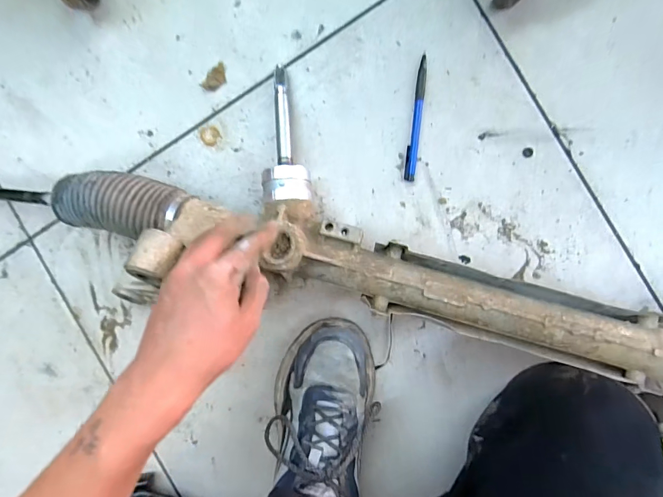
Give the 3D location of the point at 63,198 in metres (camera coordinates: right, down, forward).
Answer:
(-0.282, -0.053, 0.406)

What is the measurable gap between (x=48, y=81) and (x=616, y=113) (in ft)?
2.18

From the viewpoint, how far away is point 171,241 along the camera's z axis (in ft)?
1.05

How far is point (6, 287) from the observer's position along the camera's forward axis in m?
0.51

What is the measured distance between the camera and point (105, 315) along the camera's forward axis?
0.50 metres

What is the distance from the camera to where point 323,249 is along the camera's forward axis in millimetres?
384

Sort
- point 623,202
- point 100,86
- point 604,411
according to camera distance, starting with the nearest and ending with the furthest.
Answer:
point 604,411 → point 623,202 → point 100,86

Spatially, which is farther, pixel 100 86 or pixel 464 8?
pixel 100 86

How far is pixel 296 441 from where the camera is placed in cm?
39.9

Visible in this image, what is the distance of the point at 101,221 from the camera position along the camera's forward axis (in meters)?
0.40

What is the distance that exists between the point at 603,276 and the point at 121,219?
1.678 feet

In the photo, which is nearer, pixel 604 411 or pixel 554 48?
pixel 604 411

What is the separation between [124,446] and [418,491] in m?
0.37

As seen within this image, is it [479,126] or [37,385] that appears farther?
[37,385]

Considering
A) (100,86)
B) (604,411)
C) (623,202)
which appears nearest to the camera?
(604,411)

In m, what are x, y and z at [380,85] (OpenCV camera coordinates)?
(0.055, -0.185, 0.437)

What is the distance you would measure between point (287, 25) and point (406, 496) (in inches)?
22.65

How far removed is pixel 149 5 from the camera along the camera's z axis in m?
0.47

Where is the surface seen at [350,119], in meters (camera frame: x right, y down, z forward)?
(0.022, -0.148, 0.445)

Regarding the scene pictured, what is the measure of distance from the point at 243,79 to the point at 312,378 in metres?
0.35

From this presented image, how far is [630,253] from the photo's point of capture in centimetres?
41.2

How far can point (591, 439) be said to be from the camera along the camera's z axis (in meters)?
0.30

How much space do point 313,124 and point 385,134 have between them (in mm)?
85
